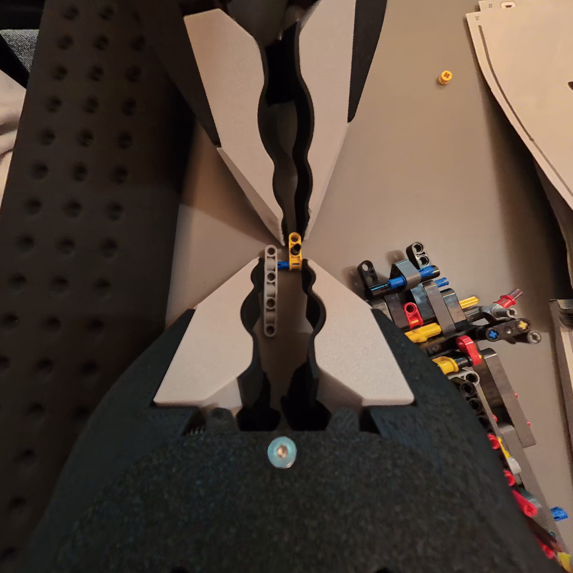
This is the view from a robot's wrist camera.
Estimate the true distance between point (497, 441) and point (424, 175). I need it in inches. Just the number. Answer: 6.2
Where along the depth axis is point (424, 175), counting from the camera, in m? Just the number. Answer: 0.164
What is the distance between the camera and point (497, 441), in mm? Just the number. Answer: 109
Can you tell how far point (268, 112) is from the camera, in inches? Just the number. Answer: 6.6
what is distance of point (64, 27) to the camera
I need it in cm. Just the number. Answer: 15.0
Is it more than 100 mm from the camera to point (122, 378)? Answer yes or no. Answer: No
